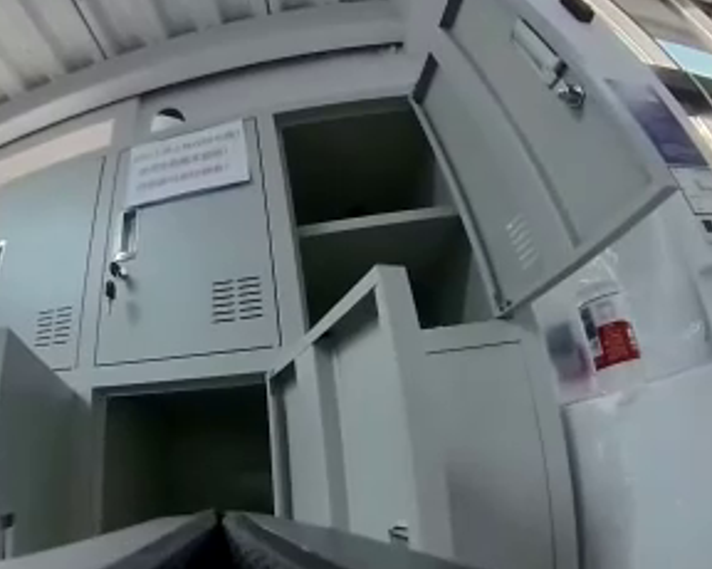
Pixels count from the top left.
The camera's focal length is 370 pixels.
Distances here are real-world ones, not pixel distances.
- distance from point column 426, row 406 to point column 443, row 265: 55cm
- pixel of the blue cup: no blue cup in this image
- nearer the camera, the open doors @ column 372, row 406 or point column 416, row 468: point column 416, row 468
